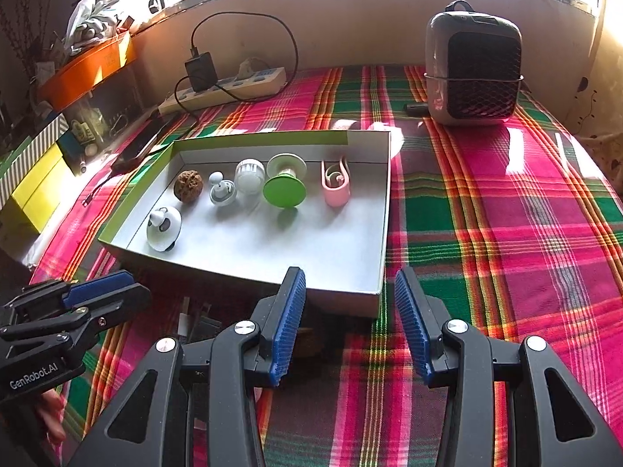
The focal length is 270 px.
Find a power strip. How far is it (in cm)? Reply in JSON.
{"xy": [226, 87], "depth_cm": 40.6}
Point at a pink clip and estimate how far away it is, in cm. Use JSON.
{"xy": [335, 186], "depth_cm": 21.6}
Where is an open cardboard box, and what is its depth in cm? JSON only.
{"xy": [279, 138], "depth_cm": 24.2}
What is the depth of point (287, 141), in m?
0.243
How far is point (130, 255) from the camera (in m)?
0.160
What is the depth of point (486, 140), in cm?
27.1
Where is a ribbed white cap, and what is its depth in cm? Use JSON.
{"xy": [250, 175], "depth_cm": 22.0}
